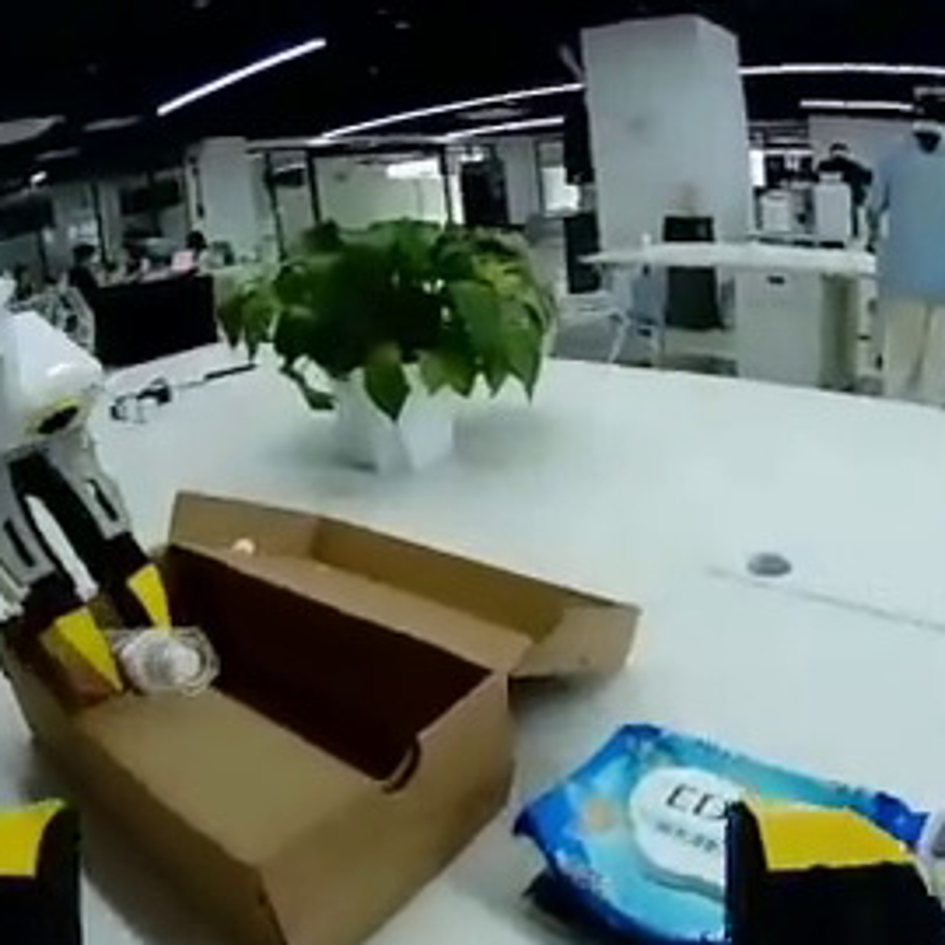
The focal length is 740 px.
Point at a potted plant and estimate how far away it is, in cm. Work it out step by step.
Pixel: (407, 313)
Edge pixels: (322, 226), (455, 398)
Apparent span = sqrt((455 - 322)^2 + (398 - 226)^2) = 217 px
Actual span: about 23.9 cm
Distance from the camera = focal length * actual span / apparent span = 740 * 23.9 / 217 = 81.5 cm
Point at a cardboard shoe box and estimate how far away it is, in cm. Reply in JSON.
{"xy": [362, 803], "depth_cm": 27.1}
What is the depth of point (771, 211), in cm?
481.1
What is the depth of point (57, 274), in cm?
586.7
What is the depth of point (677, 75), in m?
4.70
